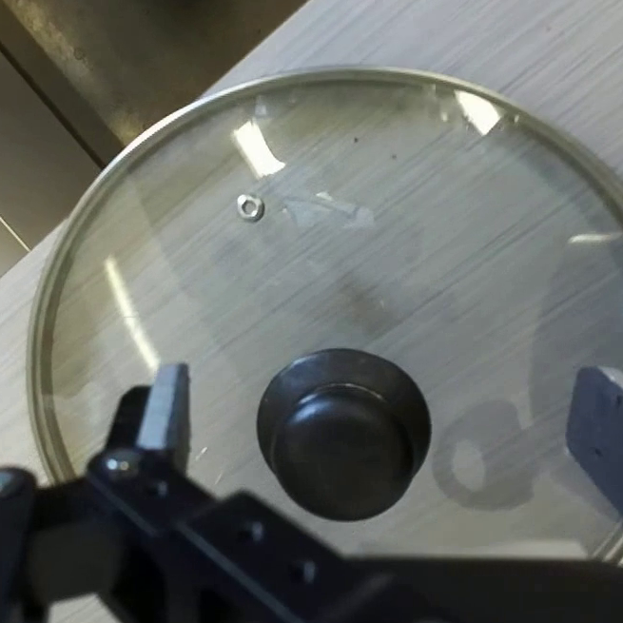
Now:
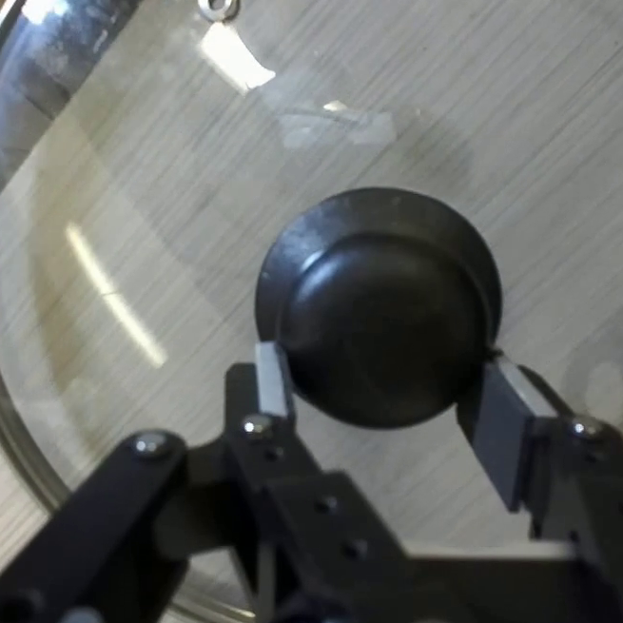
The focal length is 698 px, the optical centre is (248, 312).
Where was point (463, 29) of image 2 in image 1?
[393, 193]
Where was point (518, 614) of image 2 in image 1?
on the gripper
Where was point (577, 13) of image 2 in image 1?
[479, 195]
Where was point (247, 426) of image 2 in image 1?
on the gripper
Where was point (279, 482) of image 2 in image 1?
on the gripper
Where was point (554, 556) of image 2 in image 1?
on the gripper
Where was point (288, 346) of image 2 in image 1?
moved
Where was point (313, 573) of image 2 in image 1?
on the gripper
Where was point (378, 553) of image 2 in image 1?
on the gripper
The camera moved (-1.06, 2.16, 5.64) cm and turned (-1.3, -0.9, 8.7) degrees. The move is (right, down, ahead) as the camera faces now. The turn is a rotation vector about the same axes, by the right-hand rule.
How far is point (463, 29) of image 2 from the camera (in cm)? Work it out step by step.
Match in image 1: (393, 193)
Lens distortion: small
With the camera's turn undone = (393, 193) rotated by (1.3, 0.9, -8.7) degrees = (384, 155)
Shift in y = 155 - 29 = 126 px
Pixels from centre = 155 - 312 = -157 px
Depth = (focal length * move down - pixels from centre * move ahead) / shift = (698 * 2.16 - (-157) * 5.64) / 126 = (1507.68 - (-885.48)) / 126 = 2393.16 / 126 = 19.0 cm
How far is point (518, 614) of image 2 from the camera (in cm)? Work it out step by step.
Match in image 1: it moves with the camera, so can't triangulate
Depth ≈ 8.7 cm
